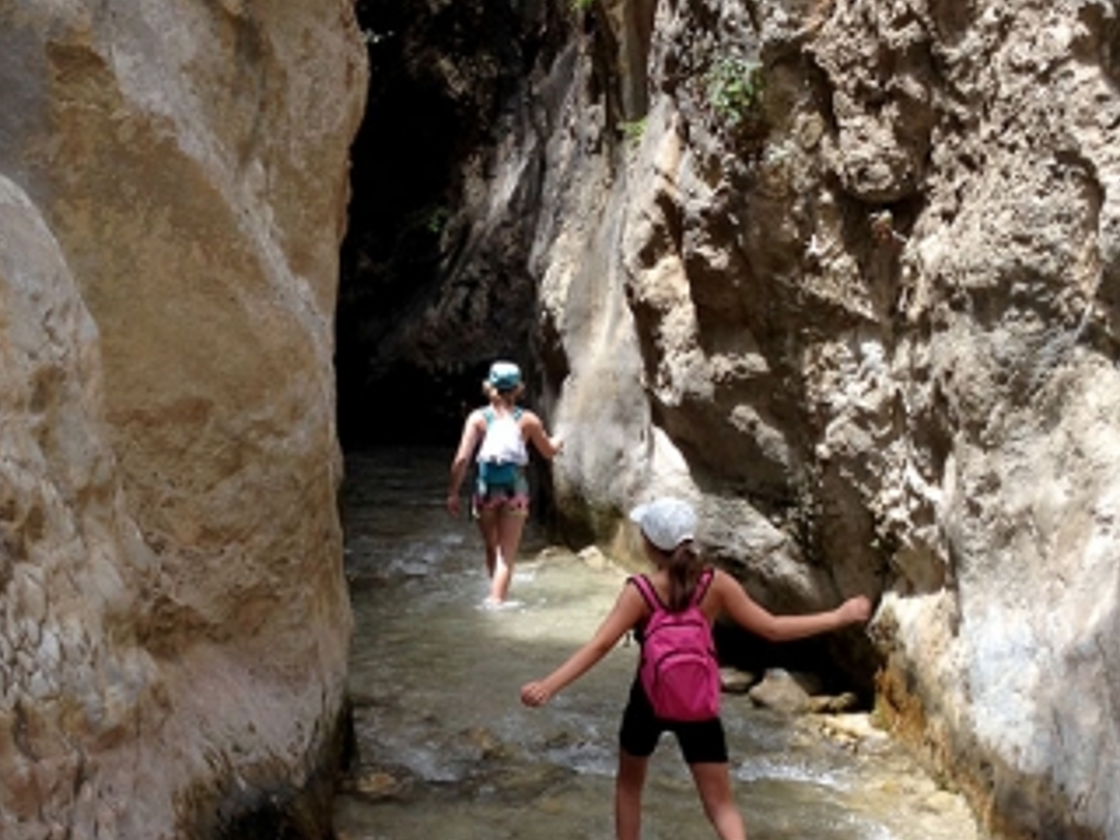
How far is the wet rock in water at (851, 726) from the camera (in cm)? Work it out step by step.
Edge pixels: (822, 726), (885, 730)
Real size ≈ 27.1 cm
Size in the image = √((885 − 822)² + (730 − 726)²) = 63 px
Focal length ≈ 1620 px
Distance from the camera = focal length × real size / size in the image = 1620 × 27.1 / 63 = 696.9 cm
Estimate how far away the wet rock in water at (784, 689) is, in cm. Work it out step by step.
Edge pixels: (749, 692), (811, 692)
Real size ≈ 29.0 cm
Size in the image = 811 − 749 = 62 px
Distance from the camera = focal length × real size / size in the image = 1620 × 29.0 / 62 = 757.7 cm
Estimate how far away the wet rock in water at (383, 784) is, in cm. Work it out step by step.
Edge pixels: (349, 782), (410, 788)
Real size ≈ 23.4 cm
Size in the image = √((410 − 349)² + (788 − 782)²) = 61 px
Distance from the camera = focal length × real size / size in the image = 1620 × 23.4 / 61 = 621.4 cm
